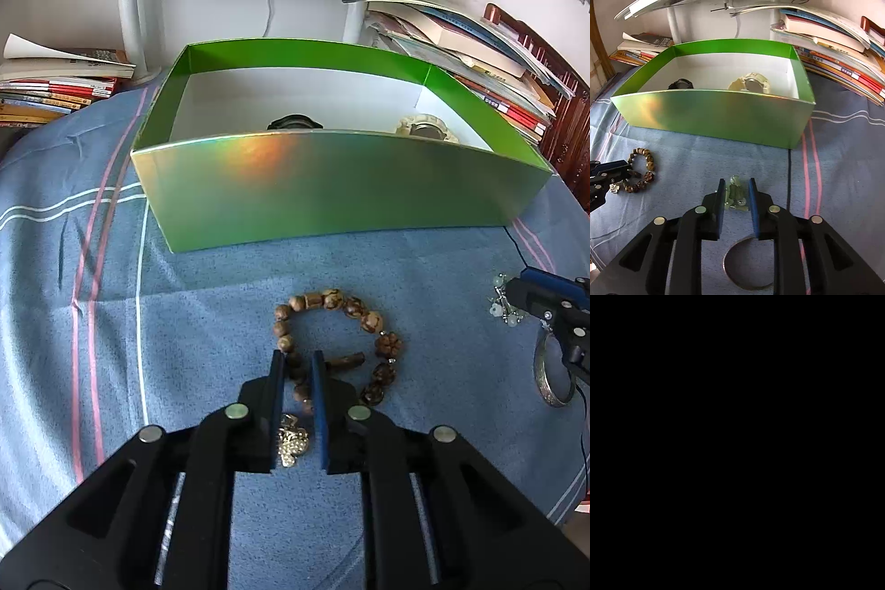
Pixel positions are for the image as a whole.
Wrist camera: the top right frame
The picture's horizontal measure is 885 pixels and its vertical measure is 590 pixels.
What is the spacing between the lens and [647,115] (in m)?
0.163

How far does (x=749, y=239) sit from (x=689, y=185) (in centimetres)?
8.6

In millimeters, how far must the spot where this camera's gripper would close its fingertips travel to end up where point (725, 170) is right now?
30

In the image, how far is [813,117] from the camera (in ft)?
0.617

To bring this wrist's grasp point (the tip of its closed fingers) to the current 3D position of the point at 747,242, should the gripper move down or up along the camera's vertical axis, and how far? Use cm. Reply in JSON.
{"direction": "down", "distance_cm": 5.3}

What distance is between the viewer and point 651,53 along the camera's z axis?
33.7cm

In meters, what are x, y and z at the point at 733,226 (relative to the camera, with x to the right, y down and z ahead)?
(-0.004, 0.076, 0.120)

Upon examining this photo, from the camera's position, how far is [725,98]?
11.7 cm

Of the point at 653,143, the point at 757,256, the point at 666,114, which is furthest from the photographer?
the point at 653,143

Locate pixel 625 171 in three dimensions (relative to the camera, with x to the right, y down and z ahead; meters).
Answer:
(-0.144, 0.032, 0.136)

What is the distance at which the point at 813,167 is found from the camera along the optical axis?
0.145 metres

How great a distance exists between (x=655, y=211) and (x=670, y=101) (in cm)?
12.5

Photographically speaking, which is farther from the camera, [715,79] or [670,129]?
[715,79]

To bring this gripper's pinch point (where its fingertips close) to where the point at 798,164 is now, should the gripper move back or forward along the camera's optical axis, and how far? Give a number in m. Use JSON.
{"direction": "forward", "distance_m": 0.022}

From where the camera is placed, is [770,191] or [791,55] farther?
[791,55]

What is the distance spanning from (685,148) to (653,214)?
92 mm

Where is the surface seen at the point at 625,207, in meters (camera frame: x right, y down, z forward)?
(-0.147, 0.079, 0.126)

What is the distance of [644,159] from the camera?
16.5 cm

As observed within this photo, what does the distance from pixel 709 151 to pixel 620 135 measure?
0.621 feet

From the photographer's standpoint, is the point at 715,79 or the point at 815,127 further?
the point at 715,79

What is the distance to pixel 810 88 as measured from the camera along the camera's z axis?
11.1cm

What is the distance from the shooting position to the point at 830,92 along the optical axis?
0.214 m

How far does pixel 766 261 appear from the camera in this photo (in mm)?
97

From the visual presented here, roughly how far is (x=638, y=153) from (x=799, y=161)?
0.219 meters

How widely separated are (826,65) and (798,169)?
0.265m

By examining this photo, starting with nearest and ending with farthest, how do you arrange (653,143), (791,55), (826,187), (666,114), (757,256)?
(757,256) → (826,187) → (666,114) → (653,143) → (791,55)

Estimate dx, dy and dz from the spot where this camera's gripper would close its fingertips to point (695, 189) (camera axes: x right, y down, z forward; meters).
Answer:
(-0.047, 0.009, 0.013)
